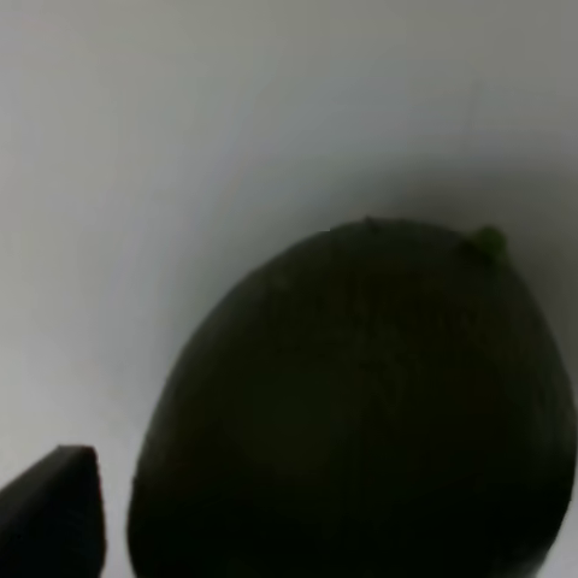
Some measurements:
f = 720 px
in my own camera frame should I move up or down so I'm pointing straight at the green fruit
Up
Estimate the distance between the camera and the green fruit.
Approximately 3.6 inches
